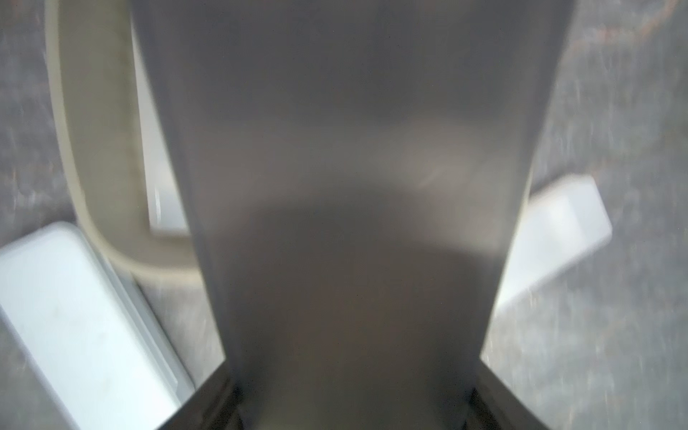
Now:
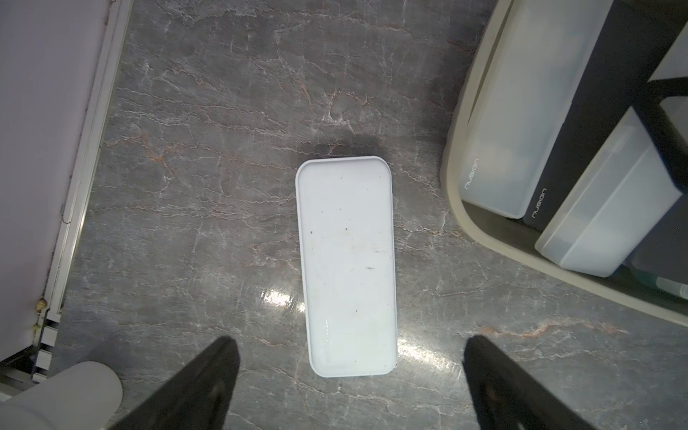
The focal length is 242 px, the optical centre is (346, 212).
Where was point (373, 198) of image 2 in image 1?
[69, 267]
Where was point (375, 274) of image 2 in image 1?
[109, 340]
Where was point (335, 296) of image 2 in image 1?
[79, 378]
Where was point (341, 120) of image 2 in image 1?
[35, 196]
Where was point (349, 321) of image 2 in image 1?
[106, 397]
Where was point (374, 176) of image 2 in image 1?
[59, 245]
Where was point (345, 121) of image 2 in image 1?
[39, 195]
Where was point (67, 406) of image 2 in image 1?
out of view
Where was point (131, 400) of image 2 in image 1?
out of view
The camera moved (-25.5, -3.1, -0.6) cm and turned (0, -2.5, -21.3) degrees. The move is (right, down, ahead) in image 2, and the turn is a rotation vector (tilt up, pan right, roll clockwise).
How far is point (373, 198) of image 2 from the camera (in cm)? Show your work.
In image 1: (69, 267)
Lens distortion: small
Without the rotation = (69, 267) rotated by (0, 2.5, 21.3) degrees = (91, 167)
Shift in x = 91 - 373 = -282 px
Pixels from centre = 91 - 346 = -255 px
Depth = (focal length * move right - pixels from centre * move ahead) / shift = (242 * (-25.5) - (-255) * (-0.6)) / (-282) = (-6171 - 153) / (-282) = -6324 / (-282) = 22.4 cm
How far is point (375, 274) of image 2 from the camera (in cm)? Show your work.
In image 1: (109, 340)
Lens distortion: small, but non-square pixels can throw off triangulation
Depth by eye: about 23.1 cm
